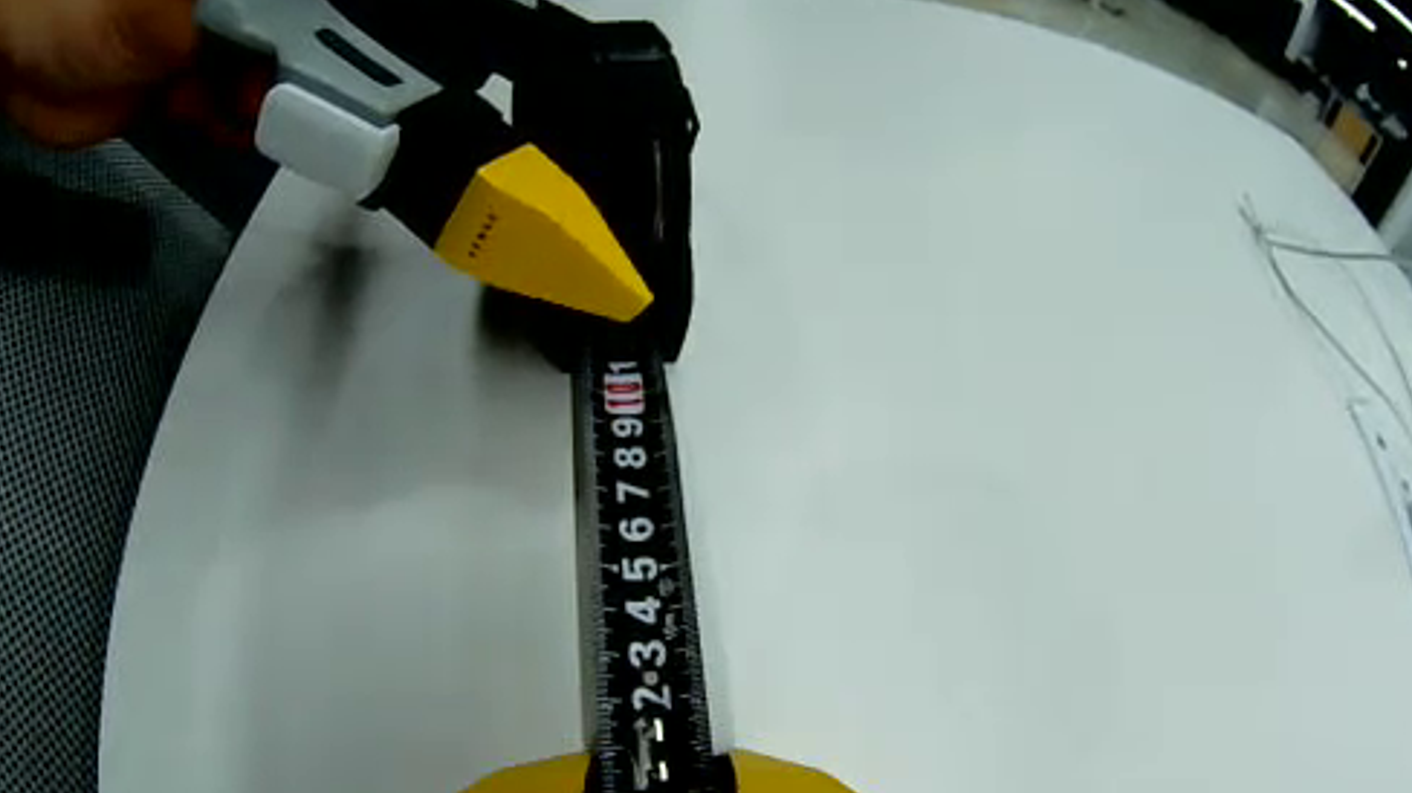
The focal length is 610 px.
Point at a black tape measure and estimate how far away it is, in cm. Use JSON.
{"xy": [649, 724], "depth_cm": 10.9}
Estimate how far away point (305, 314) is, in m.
0.204
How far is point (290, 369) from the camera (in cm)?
19.0
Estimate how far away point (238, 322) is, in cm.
20.6
